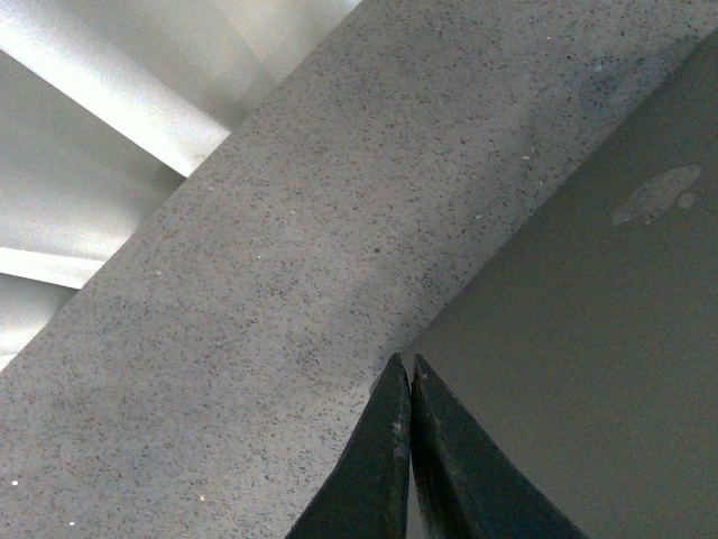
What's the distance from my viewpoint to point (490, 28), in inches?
Around 12.3 in.
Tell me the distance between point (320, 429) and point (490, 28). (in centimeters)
I'd say 29.8 cm.
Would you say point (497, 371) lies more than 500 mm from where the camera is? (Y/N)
N
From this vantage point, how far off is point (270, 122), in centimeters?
That's 35.0 cm.
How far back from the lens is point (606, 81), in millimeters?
282 mm from the camera.
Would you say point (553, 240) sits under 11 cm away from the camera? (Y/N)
N
